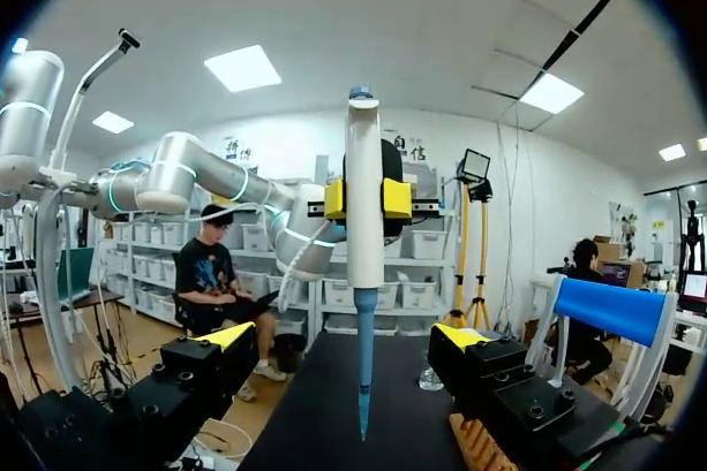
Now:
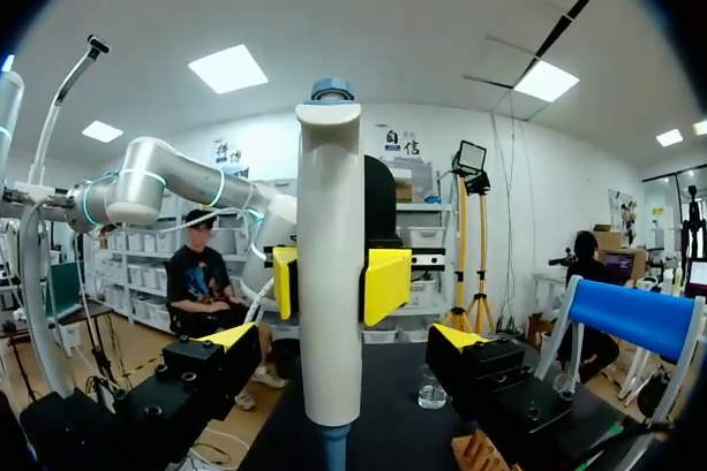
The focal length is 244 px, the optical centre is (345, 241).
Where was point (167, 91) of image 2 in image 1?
[181, 86]
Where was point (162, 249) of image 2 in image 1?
[169, 241]
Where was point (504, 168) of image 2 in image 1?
[507, 177]
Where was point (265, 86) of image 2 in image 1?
[278, 87]
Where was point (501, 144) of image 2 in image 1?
[505, 153]
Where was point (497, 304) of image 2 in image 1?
[495, 309]
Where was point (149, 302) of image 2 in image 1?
[153, 293]
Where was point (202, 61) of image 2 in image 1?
[217, 59]
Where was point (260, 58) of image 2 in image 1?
[275, 58]
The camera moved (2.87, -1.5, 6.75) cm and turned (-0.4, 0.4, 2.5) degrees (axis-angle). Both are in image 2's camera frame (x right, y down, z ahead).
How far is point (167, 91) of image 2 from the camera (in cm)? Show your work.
Match in image 1: (181, 86)
Lens distortion: too large to triangulate
Depth by eye ≈ 168.6 cm
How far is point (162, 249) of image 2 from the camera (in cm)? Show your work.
Match in image 1: (169, 241)
Lens distortion: too large to triangulate
Depth by eye ≈ 206.6 cm
